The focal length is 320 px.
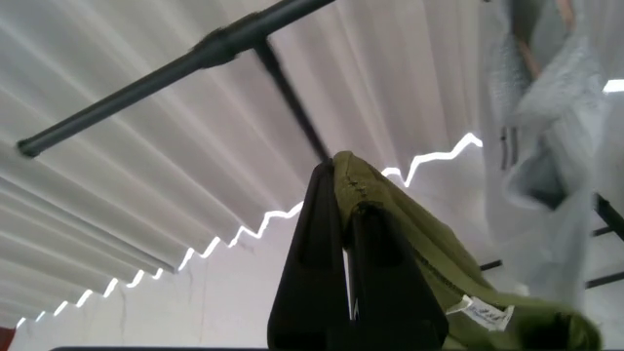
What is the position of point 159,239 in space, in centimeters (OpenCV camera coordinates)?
(-74.1, 30.1, 152.9)

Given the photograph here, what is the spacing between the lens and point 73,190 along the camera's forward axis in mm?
1227

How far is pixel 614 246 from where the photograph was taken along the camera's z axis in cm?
101.1

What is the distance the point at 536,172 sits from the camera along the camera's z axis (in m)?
0.51

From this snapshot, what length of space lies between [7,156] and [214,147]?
696mm

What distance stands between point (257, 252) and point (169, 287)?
20.79 inches

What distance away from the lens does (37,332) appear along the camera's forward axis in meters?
1.76

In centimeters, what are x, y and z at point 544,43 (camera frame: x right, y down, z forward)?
(31.5, -18.2, 41.5)

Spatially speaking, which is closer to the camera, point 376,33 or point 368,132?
point 376,33

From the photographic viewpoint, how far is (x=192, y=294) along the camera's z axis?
1547 mm

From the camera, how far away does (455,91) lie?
1.22 meters

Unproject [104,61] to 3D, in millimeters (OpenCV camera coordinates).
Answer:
(-613, -347, 920)

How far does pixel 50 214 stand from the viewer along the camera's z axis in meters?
1.28

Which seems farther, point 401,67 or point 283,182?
point 283,182

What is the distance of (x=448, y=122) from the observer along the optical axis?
4.361 feet

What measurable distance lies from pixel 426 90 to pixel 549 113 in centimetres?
82.8

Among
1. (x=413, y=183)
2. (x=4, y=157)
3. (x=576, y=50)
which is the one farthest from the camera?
(x=413, y=183)

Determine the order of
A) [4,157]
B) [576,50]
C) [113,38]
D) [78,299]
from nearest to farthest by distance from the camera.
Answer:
[576,50] < [113,38] < [4,157] < [78,299]

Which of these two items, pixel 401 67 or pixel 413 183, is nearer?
pixel 401 67

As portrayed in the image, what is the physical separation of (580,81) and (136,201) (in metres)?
1.45

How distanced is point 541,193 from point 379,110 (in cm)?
77.3

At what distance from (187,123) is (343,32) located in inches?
24.52

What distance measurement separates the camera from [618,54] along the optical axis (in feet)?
3.90
